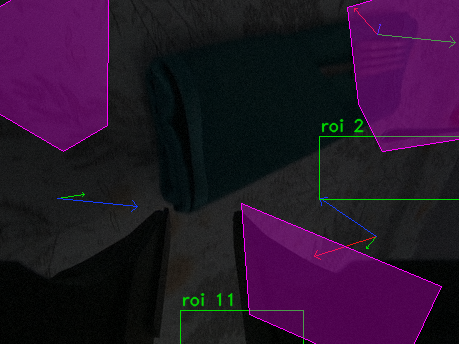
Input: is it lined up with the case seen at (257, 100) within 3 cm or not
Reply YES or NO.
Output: NO
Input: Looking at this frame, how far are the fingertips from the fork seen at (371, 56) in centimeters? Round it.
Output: 19
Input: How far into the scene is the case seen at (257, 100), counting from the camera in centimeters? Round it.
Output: 16
